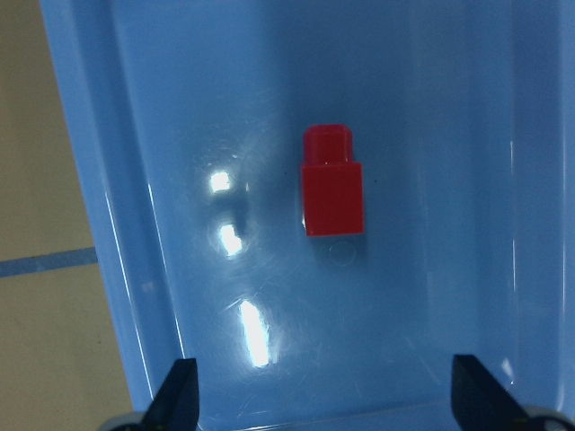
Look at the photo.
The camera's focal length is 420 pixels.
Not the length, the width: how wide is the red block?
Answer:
3.0 cm.
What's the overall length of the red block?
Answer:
5.8 cm.
